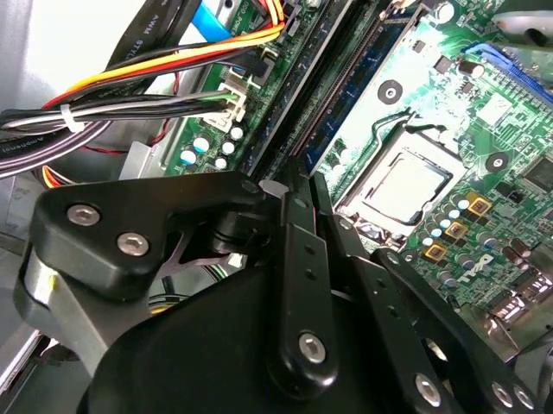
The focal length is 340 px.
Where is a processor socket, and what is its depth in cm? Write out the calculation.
Pixel: (406, 180)
Endpoints: (375, 224), (435, 141)
Apparent size = √((435 − 375)² + (224 − 141)²) = 102 px
Actual size ≈ 5.5 cm
Depth = focal length × actual size ÷ apparent size = 340 × 5.5 ÷ 102 = 18.3 cm
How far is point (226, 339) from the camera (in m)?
0.066
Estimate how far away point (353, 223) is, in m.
0.198
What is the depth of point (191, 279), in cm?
23.5
